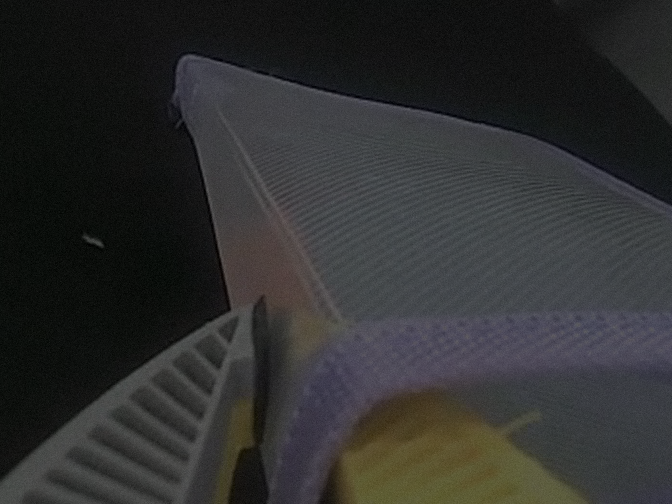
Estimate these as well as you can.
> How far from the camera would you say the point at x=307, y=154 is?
0.212 meters
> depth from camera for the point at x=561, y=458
0.142 meters
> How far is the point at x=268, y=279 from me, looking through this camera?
0.153 meters
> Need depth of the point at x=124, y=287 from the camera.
0.324 meters
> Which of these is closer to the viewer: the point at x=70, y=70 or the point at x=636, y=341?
The point at x=636, y=341
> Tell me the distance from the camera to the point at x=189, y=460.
0.100 meters
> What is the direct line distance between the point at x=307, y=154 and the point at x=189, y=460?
0.122 meters
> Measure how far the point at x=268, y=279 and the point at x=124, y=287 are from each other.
0.184 meters
